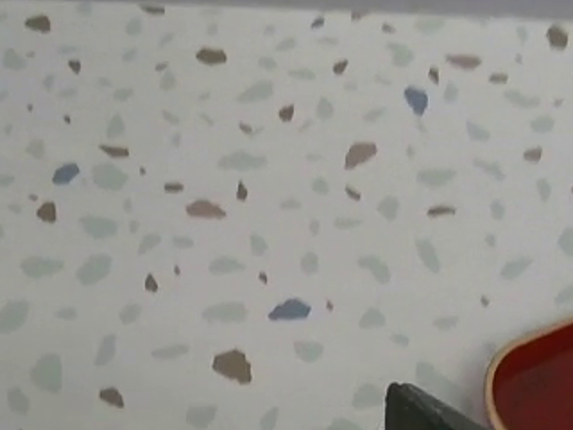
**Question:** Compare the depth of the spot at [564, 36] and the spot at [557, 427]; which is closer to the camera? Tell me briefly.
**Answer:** the spot at [557, 427]

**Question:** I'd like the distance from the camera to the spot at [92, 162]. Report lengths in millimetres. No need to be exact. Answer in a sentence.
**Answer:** It's 377 mm away.

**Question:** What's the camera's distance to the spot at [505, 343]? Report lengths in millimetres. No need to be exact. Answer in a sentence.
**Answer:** The spot at [505, 343] sits about 322 mm away.

